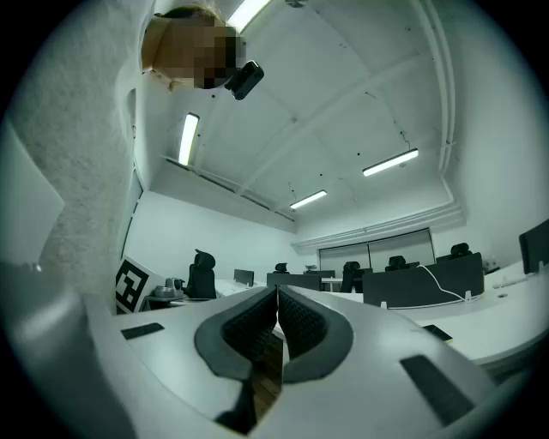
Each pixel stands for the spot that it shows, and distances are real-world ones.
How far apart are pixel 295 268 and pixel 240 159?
417.8 cm

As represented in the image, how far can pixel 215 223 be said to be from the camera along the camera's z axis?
11.175 feet

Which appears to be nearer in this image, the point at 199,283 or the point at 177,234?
the point at 199,283

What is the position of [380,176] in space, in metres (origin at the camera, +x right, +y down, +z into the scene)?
(2.884, -1.156, 2.892)

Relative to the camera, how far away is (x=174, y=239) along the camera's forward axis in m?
2.60

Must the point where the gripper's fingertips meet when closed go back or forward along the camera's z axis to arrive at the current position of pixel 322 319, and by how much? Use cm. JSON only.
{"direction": "back", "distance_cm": 4.9}

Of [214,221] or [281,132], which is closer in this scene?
[281,132]

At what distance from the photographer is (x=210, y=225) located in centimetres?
329.5

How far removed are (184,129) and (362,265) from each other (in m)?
5.41

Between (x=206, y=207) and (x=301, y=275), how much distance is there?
10.492ft

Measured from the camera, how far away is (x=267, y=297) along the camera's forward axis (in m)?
0.09

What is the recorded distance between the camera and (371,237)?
331.7 centimetres

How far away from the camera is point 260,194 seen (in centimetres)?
398.4

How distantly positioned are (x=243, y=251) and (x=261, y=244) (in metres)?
0.69

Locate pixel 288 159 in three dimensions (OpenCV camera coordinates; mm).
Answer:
(331, -1448, 3040)

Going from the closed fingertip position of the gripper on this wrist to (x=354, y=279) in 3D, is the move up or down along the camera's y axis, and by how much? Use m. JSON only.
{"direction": "down", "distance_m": 1.327}

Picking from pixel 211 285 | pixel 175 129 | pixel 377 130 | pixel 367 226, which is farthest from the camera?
pixel 367 226

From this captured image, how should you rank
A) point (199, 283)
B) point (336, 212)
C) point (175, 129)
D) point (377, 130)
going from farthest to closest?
point (336, 212) → point (175, 129) → point (377, 130) → point (199, 283)

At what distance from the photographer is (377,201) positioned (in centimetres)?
319.0

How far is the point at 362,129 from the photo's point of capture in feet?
6.69

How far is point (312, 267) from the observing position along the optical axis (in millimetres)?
3661

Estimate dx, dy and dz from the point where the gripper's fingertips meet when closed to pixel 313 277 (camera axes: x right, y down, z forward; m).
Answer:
(0.355, 0.486, 0.987)

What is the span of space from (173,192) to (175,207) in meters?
0.42

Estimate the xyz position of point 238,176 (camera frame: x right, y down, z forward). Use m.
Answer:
(-1.118, -1.265, 3.707)

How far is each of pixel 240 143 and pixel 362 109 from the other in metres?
2.61

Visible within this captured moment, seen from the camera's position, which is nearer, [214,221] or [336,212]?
[214,221]

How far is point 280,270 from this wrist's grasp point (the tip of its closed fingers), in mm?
2724
